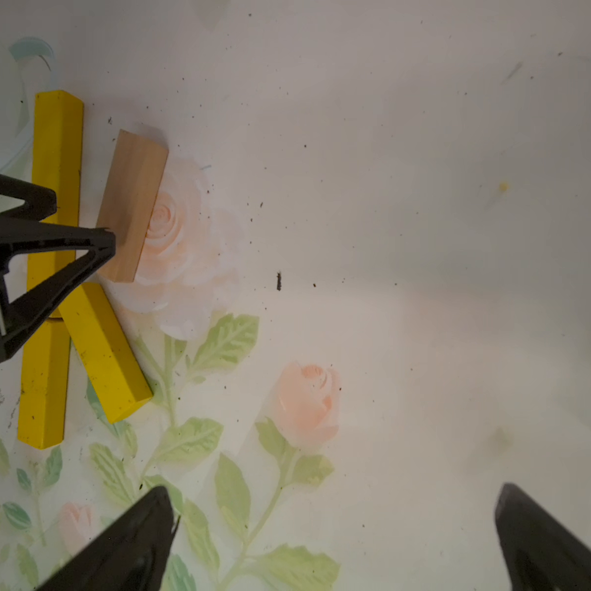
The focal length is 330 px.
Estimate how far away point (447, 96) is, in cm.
17.0
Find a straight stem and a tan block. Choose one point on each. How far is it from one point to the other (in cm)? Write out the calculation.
Straight stem: pixel (44, 384), depth ≈ 24.8 cm
Tan block: pixel (133, 205), depth ≈ 22.8 cm
Difference in the image plane ≈ 14.3 cm
Depth difference = 24.8 − 22.8 = 2.0 cm
Total distance = √(difference in the image plane² + depth difference²) = √(14.3² + 2.0²) = 14.4 cm
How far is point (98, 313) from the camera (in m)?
0.232
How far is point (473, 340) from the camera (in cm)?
16.9
